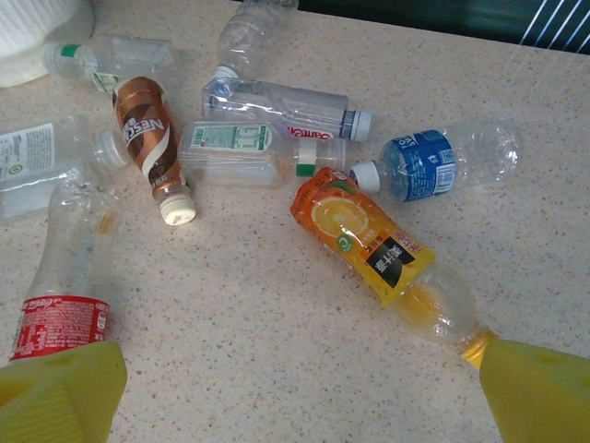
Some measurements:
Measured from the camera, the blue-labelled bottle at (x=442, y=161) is 12.8 in away.
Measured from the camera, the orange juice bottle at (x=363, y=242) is 11.6 in away.
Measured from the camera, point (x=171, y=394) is 11.7 in away.
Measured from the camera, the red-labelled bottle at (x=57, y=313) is 10.7 in away.
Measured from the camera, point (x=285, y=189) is 15.2 in away.
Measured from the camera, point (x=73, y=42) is 18.8 in away.
